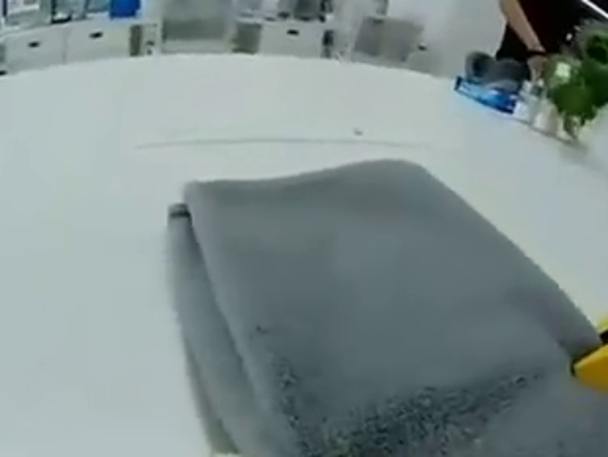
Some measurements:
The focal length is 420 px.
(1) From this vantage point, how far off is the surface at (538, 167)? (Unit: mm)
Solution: ~486 millimeters
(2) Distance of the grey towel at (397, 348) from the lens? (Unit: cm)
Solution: ~15.4 centimeters
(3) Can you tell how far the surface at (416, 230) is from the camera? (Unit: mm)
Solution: ~223 millimeters
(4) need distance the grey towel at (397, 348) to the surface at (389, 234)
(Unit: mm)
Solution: ~77 millimeters
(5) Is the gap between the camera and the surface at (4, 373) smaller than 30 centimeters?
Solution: Yes
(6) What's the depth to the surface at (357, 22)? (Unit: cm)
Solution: ~256.4 centimeters
